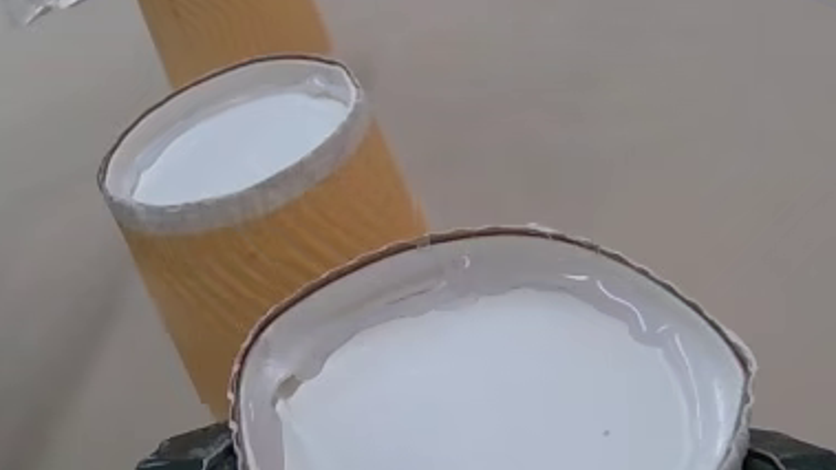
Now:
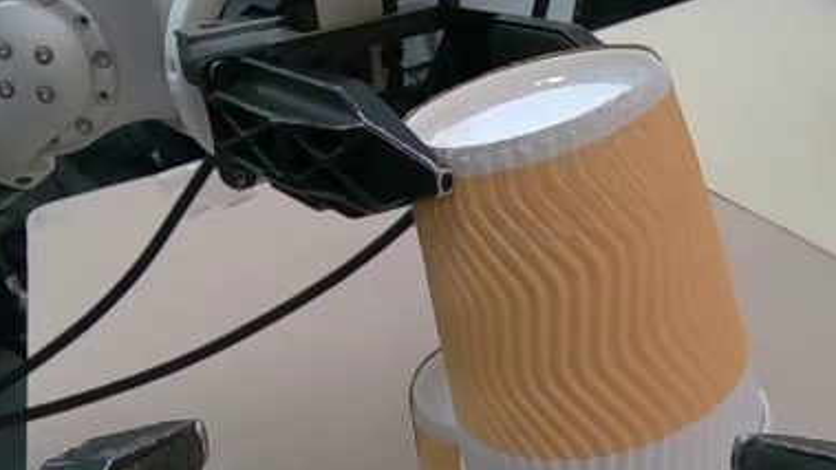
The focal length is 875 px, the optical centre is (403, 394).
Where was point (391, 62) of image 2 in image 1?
out of view
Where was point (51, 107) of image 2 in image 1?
out of view
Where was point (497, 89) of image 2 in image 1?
out of view
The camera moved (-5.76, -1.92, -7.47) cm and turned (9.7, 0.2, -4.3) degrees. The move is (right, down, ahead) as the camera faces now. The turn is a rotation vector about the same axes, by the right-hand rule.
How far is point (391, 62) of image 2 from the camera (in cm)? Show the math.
Match in image 1: out of view, so can't triangulate
Estimated depth ≈ 22.8 cm
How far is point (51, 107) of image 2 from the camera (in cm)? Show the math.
Match in image 1: out of view, so can't triangulate
Estimated depth ≈ 27.0 cm
